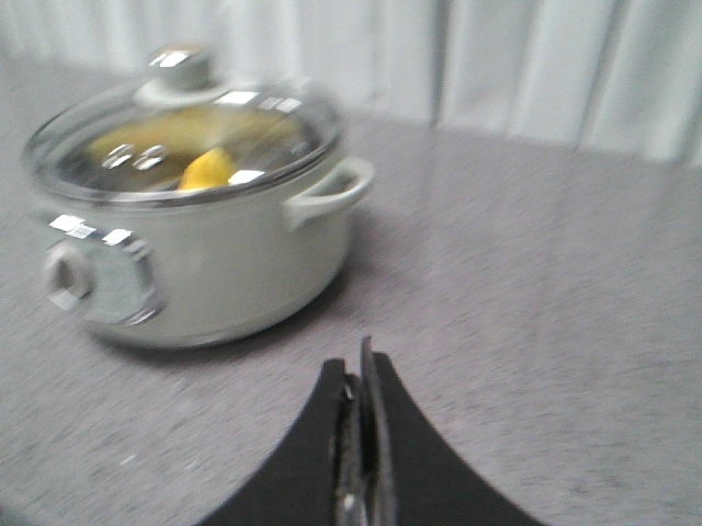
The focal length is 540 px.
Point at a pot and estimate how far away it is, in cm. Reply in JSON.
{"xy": [210, 263], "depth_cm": 36.1}
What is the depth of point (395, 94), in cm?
77.1
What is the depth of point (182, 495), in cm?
32.2
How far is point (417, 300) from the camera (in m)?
0.460
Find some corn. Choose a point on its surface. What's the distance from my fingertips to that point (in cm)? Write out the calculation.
Where the fingertips would meet: pixel (361, 398), depth ≈ 11.7 cm
Corn: pixel (210, 169), depth ≈ 45.0 cm
Forward = object depth − fingertip depth = 45.0 − 11.7 = 33.3 cm
Right of the fingertips ≈ -11.7 cm
Down from the fingertips ≈ -9.9 cm
Distance = √(forward² + right² + down²) = √(33.3² + (-11.7)² + (-9.9)²) = 36.7 cm
